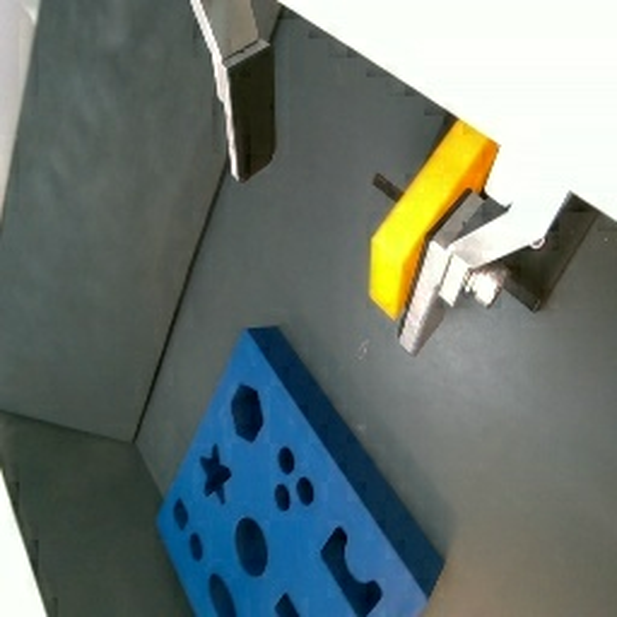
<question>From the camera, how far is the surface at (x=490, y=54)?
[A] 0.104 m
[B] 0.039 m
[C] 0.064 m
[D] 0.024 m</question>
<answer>C</answer>
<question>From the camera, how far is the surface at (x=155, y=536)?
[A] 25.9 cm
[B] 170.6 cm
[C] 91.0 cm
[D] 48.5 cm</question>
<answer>D</answer>
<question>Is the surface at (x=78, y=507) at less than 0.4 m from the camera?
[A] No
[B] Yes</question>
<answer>A</answer>
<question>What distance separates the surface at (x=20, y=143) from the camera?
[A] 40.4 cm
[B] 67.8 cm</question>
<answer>A</answer>
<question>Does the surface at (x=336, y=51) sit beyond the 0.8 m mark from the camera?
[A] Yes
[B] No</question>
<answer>B</answer>
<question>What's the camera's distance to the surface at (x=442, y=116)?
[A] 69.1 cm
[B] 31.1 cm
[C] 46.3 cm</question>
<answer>B</answer>
